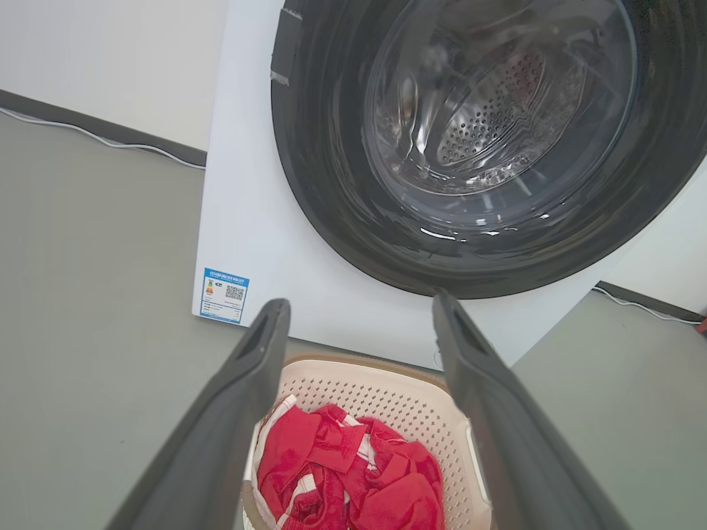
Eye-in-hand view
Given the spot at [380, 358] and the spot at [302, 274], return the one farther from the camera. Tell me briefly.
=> The more distant is the spot at [380, 358].
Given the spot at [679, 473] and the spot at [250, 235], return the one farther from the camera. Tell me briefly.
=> The more distant is the spot at [679, 473].
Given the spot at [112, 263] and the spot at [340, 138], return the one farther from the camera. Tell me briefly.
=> The more distant is the spot at [112, 263].
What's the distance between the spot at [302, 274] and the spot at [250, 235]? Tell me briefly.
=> About 3.9 inches apart.
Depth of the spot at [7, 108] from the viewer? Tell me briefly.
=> Its depth is about 38.5 inches.
